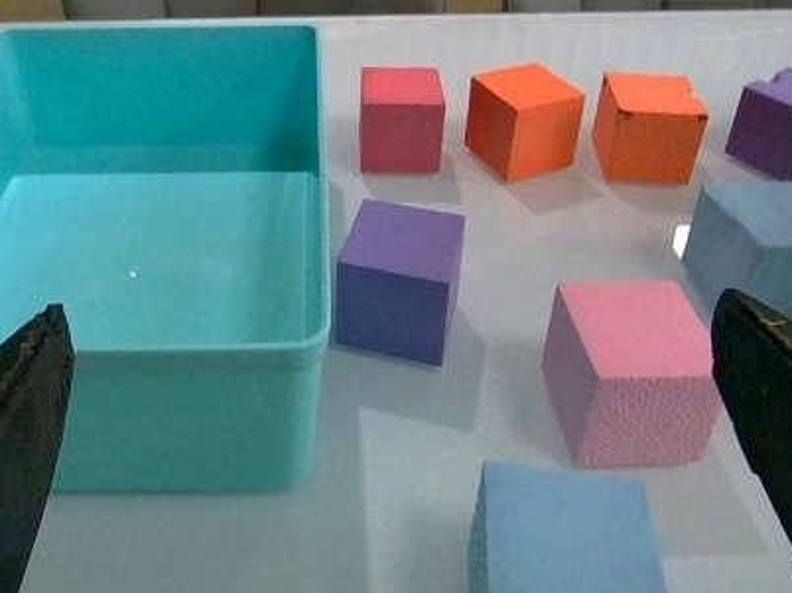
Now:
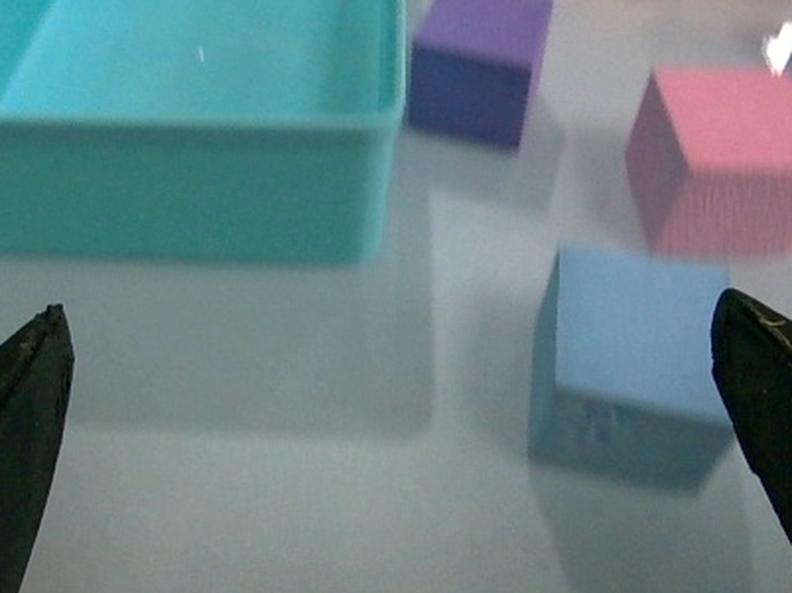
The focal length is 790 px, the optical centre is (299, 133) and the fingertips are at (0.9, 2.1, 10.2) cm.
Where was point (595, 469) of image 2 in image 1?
out of view
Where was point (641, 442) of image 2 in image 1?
out of view
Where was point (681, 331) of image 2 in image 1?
[606, 547]
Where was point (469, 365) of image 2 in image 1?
[405, 592]
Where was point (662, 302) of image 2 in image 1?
[586, 517]
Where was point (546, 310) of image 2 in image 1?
[477, 531]
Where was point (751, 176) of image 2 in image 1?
[656, 383]
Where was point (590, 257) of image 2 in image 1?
[514, 473]
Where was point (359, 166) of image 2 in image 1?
[289, 388]
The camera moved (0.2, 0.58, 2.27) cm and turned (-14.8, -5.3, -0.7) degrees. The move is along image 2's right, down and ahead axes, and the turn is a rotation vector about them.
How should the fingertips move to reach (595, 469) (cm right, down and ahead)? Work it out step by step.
Same point in image 1: out of view, so can't triangulate
Estimated depth ≈ 28.4 cm
Right of the camera ≈ 10.8 cm
Down from the camera ≈ 12.2 cm
From the fingertips = (right, down, depth) - fingertips = (10.8, 12.2, 28.4) - (0.9, 2.1, 10.2) = (9.9, 10.1, 18.2) cm
Between the fingers? no
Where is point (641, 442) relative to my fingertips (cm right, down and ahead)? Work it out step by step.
Same point in image 1: out of view, so can't triangulate
Estimated depth ≈ 25.9 cm
Right of the camera = (x - centre x) × depth / focal length = (641 - 299) × 25.9 / 790 = 11.2 cm
Down from the camera = (y - centre y) × depth / focal length = (442 - 133) × 25.9 / 790 = 10.1 cm
From the fingertips = (right, down, depth) - fingertips = (11.2, 10.1, 25.9) - (0.9, 2.1, 10.2) = (10.3, 8.0, 15.7) cm
Between the fingers? no
